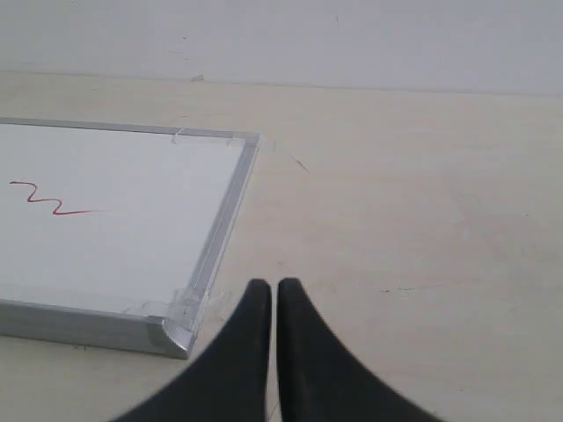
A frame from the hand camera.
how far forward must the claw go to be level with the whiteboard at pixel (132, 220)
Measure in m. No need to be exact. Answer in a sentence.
Moving straight along its axis, the tool tip reaches the level of the whiteboard at pixel (132, 220) after 0.27 m.

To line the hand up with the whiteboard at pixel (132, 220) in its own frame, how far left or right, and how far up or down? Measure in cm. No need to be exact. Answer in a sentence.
The alignment correction needed for the whiteboard at pixel (132, 220) in the end effector's frame is 14 cm left and 9 cm down.

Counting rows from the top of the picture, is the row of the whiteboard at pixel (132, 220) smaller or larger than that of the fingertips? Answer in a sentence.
The row number is smaller for the whiteboard at pixel (132, 220).

